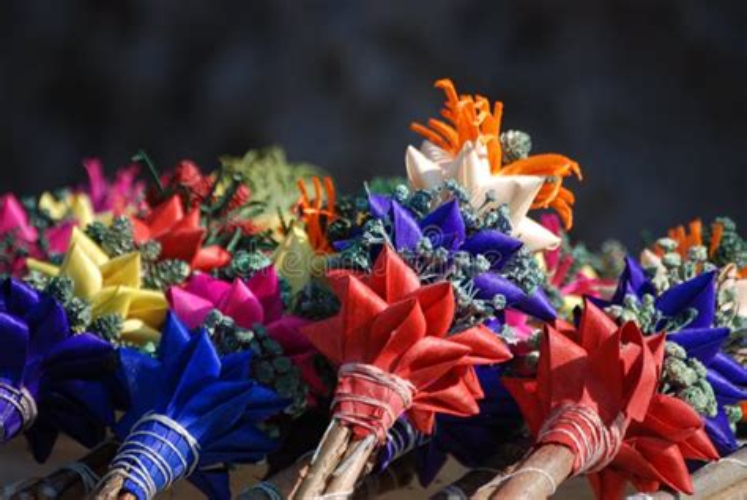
Q1. What is the Euclidean distance between the spot at (123, 305) and the blue woven star flower at (457, 256) in mm? Return JSON.
A1. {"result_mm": 183}

Q2. What's the z-distance of the twine wrapping at (583, 436) from the camera in mm? Return JSON.
A2. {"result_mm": 797}

Q3. quick check: the spot at (446, 366) or the spot at (123, 305) closer to cam? Return JSON.
A3. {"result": "spot at (446, 366)"}

Q4. The blue woven star flower at (457, 256) and the spot at (150, 232): how much farther off is the second one in mm? Return JSON.
A4. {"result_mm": 189}

